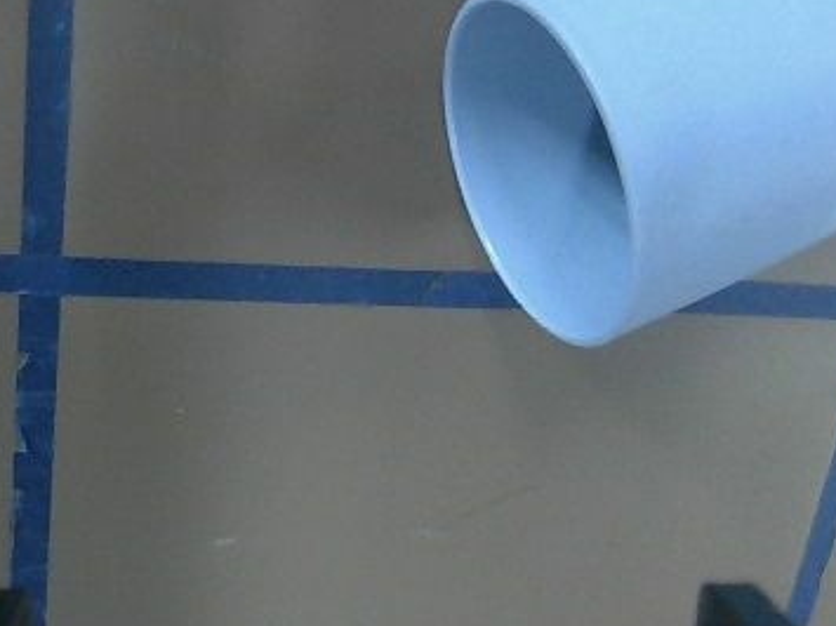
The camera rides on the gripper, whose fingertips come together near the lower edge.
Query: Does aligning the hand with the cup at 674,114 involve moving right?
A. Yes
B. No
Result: A
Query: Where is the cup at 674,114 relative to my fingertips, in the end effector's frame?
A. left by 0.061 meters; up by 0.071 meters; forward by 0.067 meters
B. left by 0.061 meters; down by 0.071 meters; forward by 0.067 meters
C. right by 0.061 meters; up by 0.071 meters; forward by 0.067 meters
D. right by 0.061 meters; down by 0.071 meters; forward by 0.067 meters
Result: C
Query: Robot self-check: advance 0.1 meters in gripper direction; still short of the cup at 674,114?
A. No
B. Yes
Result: A
